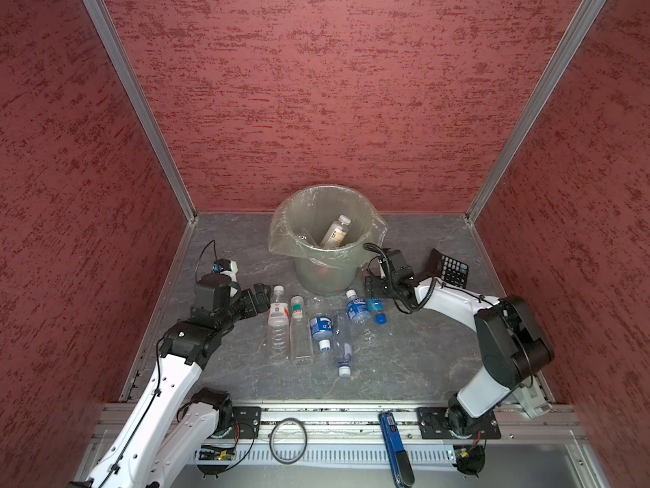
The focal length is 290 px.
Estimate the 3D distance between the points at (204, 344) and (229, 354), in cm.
39.7
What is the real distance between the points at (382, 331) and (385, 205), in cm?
53.5
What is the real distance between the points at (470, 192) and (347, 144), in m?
0.55
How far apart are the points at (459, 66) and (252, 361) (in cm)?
102.6
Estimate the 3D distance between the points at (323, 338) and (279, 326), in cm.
13.6
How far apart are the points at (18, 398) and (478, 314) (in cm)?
85.7
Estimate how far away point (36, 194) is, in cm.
58.7
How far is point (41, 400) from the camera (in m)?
0.60
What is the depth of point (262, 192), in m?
1.18
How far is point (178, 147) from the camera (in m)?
1.04
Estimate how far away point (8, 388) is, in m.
0.54
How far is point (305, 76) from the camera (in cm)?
83.8
